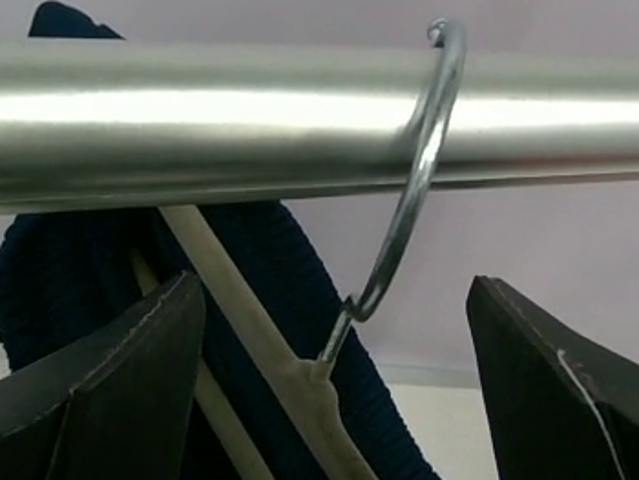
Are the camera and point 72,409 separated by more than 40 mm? Yes
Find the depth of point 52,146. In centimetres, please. It's about 7.6 cm away.
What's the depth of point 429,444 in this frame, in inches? Maybe 25.2 in.
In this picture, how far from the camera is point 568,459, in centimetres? I'd say 8.8 cm.
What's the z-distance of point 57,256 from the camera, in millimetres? Roughly 199 mm.
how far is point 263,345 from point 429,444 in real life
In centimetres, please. Somewhere around 52.5 cm.
